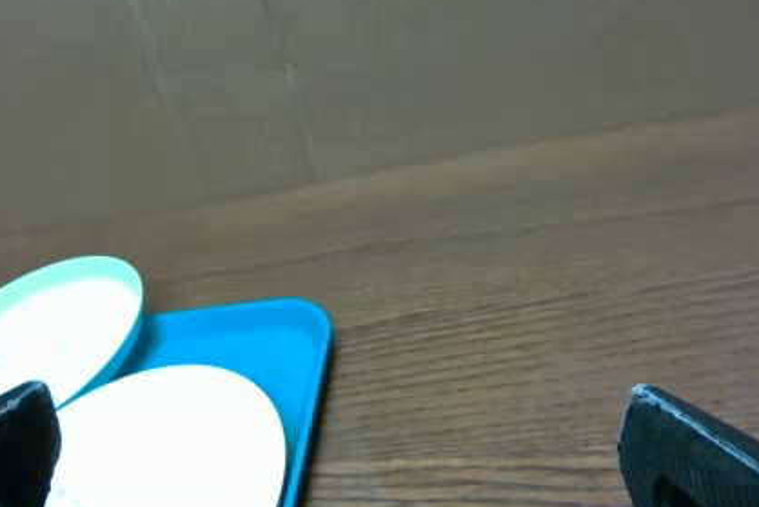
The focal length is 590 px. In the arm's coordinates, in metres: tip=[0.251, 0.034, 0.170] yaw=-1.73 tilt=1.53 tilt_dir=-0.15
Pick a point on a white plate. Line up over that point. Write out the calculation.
White plate: pixel (169, 438)
Where the gripper would land: below the image
Error right in the image ≈ -0.150 m
Error up in the image ≈ 0.174 m
Image right, in the arm's axes = (cos(yaw), sin(yaw)) = (cos(-1.73), sin(-1.73)) = (-0.159, -0.987)
Image up, in the arm's axes = (-sin(yaw), cos(yaw)) = (0.987, -0.159)
Move = error right · image right + error up · image up = -0.150 · (-0.159, -0.987) + 0.174 · (0.987, -0.159) = (0.196, 0.120) m
Target = tip + move = (0.251, 0.034) + (0.196, 0.120) = (0.447, 0.154) m
Length of the move = √(0.196² + 0.120²) = 0.230 m
Lined up to begin with (within 0.02 m)? 0.230 ≥ 0.02, so no
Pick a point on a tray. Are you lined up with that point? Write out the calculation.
Tray: pixel (287, 349)
Where the gripper would land: below the image
Error right in the image ≈ -0.085 m
Error up in the image ≈ 0.243 m
Image right, in the arm's axes = (cos(yaw), sin(yaw)) = (cos(-1.73), sin(-1.73)) = (-0.159, -0.987)
Image up, in the arm's axes = (-sin(yaw), cos(yaw)) = (0.987, -0.159)
Move = error right · image right + error up · image up = -0.085 · (-0.159, -0.987) + 0.243 · (0.987, -0.159) = (0.253, 0.045) m
Target = tip + move = (0.251, 0.034) + (0.253, 0.045) = (0.504, 0.079) m
Length of the move = √(0.253² + 0.045²) = 0.257 m
Lined up (within 0.02 m)? 0.257 ≥ 0.02, so no
